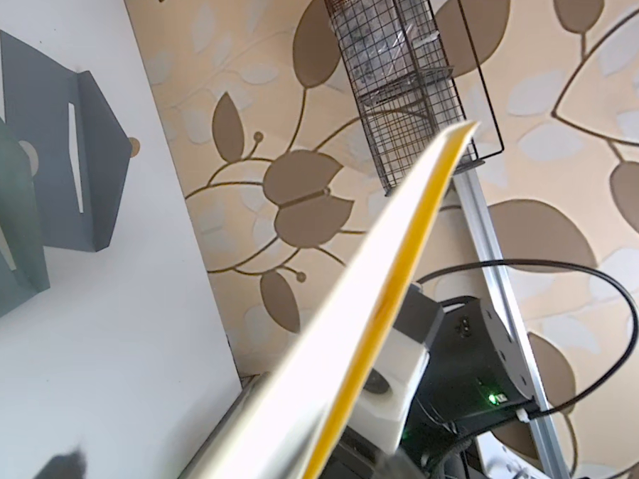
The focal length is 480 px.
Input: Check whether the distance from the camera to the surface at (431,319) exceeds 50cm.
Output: No.
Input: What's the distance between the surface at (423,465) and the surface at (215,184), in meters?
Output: 0.579m.
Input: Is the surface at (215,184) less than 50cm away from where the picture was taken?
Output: No.
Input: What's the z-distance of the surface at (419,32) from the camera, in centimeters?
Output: 64.1cm.
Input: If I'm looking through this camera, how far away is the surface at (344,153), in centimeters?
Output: 74.8cm.
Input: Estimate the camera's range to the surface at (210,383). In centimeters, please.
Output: 66.8cm.
